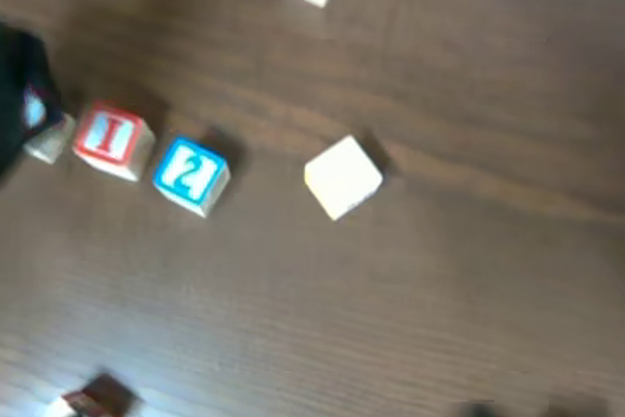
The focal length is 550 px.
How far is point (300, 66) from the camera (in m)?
0.333
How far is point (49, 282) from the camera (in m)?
0.319
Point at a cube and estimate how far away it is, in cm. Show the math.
Pixel: (114, 138)
Endpoints: (103, 170), (125, 112)
Size in pixels = √((125 − 103)² + (170 − 112)²) = 62 px
True size ≈ 3.4 cm
Distance = focal length × true size ÷ size in pixels = 550 × 3.4 ÷ 62 = 30.2 cm
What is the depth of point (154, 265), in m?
0.318
